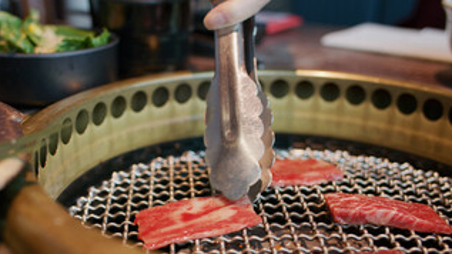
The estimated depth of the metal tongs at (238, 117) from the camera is 50.5 cm.
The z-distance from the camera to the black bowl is 64.5 cm.
